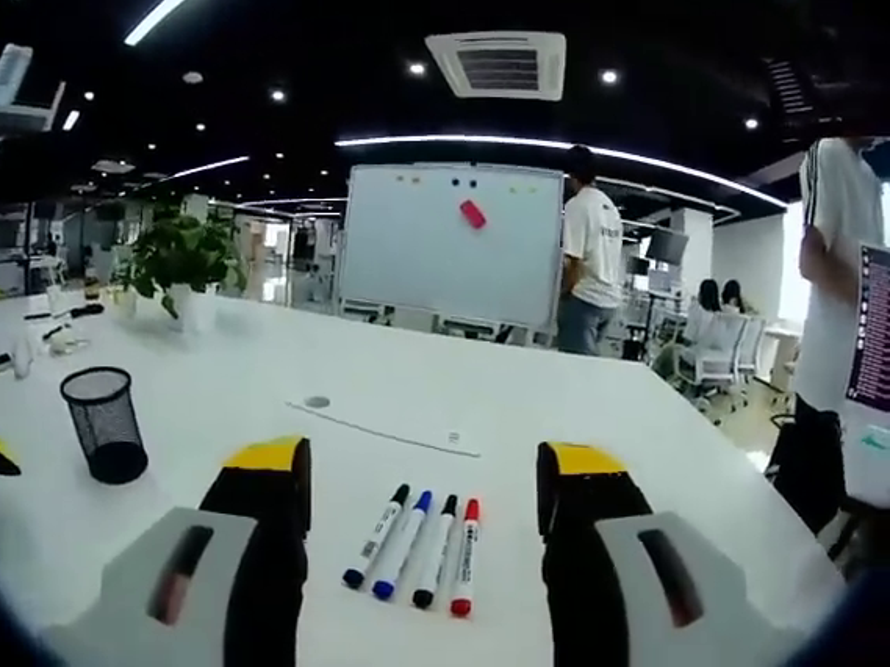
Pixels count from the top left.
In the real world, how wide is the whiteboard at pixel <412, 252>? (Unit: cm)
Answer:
60.9 centimeters.
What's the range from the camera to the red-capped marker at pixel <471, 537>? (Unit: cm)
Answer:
22.3 centimeters.
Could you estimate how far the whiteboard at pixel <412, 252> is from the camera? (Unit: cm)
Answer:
133.8 centimeters.
